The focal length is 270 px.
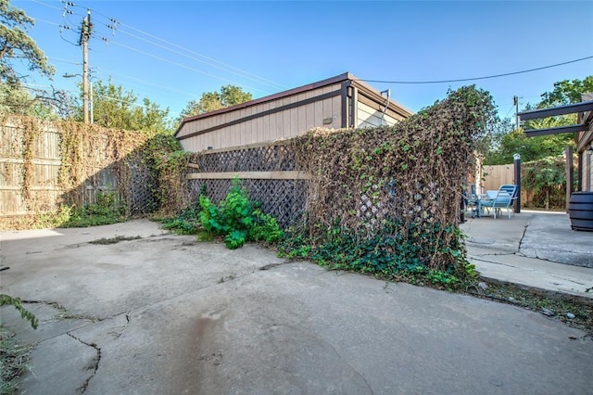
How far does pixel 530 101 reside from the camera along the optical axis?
68.4 feet

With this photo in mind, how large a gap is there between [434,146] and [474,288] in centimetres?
136

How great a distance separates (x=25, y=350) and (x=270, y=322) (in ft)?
4.43

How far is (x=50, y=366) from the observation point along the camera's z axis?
1.34 metres

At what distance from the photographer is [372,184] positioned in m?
3.11

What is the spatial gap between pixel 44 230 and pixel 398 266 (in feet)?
22.6

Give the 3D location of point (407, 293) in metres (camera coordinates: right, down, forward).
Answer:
(0.95, 0.82, 2.31)

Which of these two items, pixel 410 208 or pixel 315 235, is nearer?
pixel 410 208

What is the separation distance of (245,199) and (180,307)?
2.36 metres

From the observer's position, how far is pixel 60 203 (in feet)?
21.0

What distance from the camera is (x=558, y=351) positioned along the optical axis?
147 centimetres

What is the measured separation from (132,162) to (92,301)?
6.43m

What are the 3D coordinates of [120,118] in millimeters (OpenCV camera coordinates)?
(-10111, -4562, 15578)

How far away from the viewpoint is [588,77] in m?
15.0

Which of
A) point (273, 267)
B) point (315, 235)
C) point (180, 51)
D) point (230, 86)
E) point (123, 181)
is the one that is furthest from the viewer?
point (230, 86)

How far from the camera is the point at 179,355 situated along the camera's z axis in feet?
4.66

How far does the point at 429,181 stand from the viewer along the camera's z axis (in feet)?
9.05

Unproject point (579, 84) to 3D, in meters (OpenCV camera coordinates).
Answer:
(16.27, -6.47, 15.55)

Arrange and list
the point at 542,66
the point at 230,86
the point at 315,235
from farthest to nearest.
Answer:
1. the point at 230,86
2. the point at 542,66
3. the point at 315,235

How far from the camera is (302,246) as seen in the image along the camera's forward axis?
361cm

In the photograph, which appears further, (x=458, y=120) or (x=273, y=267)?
(x=273, y=267)

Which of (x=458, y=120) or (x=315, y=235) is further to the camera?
(x=315, y=235)

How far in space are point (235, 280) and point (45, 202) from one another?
630cm
